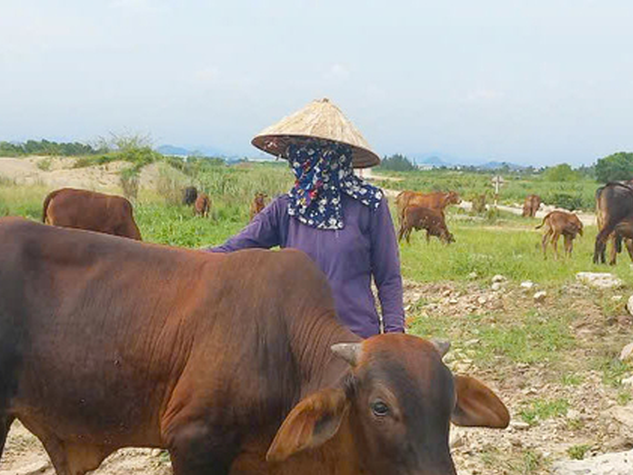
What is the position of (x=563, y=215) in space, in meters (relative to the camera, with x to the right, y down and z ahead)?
(4.86, -0.43, 16.33)

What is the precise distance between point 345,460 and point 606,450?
8.12ft

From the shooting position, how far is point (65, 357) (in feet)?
11.0

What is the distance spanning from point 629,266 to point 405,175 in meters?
67.5

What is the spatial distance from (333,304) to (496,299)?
6476mm

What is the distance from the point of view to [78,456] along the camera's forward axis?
360 cm

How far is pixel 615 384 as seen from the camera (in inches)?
257

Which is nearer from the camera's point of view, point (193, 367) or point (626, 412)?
point (193, 367)

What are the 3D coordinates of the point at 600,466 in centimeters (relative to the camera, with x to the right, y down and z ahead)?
(133, 107, 383)

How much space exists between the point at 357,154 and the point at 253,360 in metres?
1.51

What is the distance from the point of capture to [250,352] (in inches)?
125

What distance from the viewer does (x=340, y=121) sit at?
4.17m

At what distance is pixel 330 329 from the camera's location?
3227 mm

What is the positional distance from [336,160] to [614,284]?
6.10 metres

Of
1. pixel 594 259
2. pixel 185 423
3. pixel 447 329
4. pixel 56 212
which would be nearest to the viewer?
pixel 185 423

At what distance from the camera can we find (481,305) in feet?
31.1

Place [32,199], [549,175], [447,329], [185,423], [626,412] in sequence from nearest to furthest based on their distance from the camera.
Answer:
[185,423] → [626,412] → [447,329] → [32,199] → [549,175]

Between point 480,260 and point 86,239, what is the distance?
28.8ft

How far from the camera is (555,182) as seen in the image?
67379 millimetres

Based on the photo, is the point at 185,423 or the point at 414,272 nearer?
the point at 185,423

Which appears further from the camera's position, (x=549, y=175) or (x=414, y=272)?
(x=549, y=175)

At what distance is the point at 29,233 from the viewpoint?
3.54m

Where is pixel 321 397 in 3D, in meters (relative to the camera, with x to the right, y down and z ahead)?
(0.02, 0.54, 2.81)
